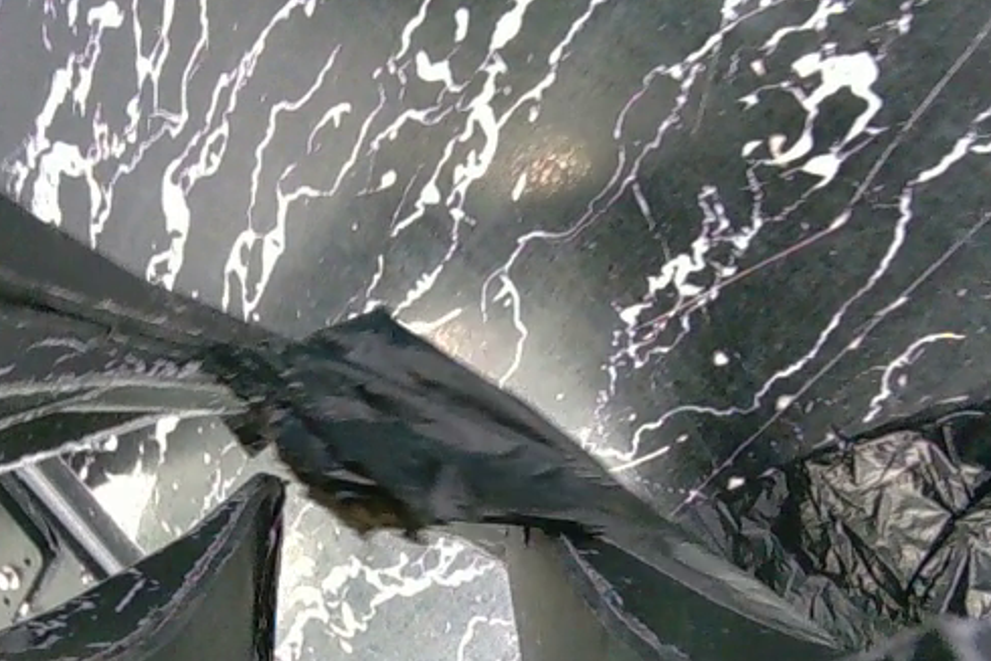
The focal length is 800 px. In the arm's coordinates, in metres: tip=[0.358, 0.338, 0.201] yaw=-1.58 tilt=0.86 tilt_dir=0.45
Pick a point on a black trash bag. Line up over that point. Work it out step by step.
Black trash bag: pixel (913, 522)
Where the gripper would land: (620, 389)
Error right in the picture ≈ 0.102 m
Error up in the picture ≈ -0.042 m
Picture right, in the arm's axes = (cos(yaw), sin(yaw)) = (cos(-1.58), sin(-1.58)) = (-0.009, -1.000)
Picture up, in the arm's axes = (-sin(yaw), cos(yaw)) = (1.000, -0.009)
Move = error right · picture right + error up · picture up = 0.102 · (-0.009, -1.000) + (-0.042) · (1.000, -0.009) = (-0.043, -0.102) m
New position = tip + move = (0.358, 0.338) + (-0.043, -0.102) = (0.315, 0.236) m
Length of the move = √((-0.043)² + (-0.102)²) = 0.111 m
Lined up before the move (within 0.02 m)? 0.111 ≥ 0.02, so no
